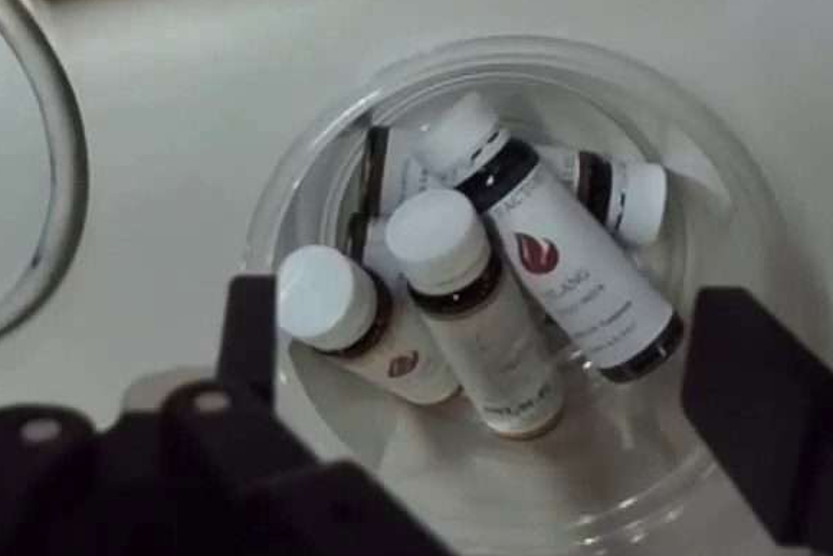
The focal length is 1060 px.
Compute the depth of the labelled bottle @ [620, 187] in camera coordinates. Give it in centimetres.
27.2 centimetres.
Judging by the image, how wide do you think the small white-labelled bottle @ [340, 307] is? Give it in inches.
0.8 inches.
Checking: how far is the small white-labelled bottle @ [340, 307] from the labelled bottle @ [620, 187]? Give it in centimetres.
8.7 centimetres.
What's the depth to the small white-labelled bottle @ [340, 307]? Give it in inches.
9.3 inches.
